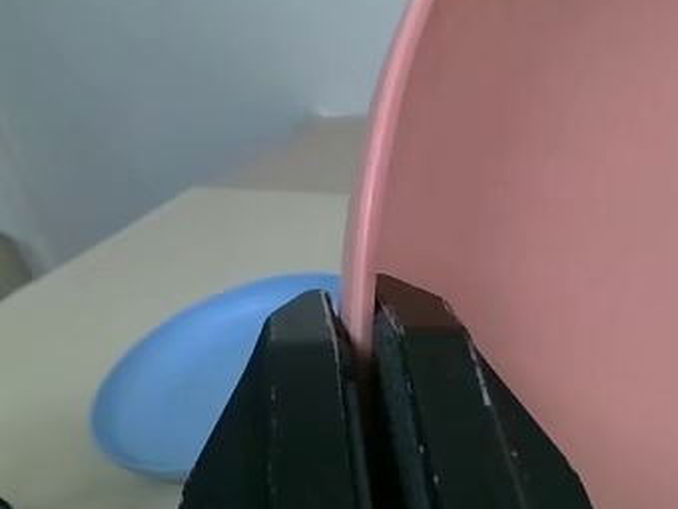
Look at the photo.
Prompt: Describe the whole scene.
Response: A dark two-fingered gripper is holding the rim of a pink, plate-like object that fills the right side of the view. Behind it, a round blue plate rests on a pale, cream-coloured surface. The background is a plain, bluish-grey area that looks out of focus.

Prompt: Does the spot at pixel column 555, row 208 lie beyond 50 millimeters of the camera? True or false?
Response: True.

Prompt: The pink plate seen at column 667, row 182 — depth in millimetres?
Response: 138 millimeters.

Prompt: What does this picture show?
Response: A dark gripper pinches the edge of a pink dish-like object, with a blue plate lying on a pale surface behind it.

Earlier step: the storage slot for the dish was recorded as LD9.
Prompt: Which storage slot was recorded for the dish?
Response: LD9

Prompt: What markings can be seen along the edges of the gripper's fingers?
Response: Pale scuffs and worn spots

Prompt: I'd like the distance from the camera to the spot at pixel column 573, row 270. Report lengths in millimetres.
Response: 127 millimeters.

